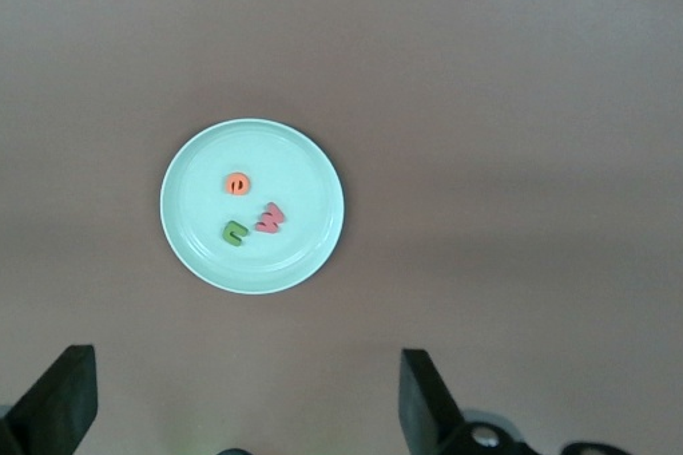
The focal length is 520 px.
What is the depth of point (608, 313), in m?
0.599
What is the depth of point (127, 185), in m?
0.579
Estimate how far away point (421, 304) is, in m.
0.603
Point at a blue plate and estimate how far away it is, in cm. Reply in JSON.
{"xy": [290, 173], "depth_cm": 56.5}
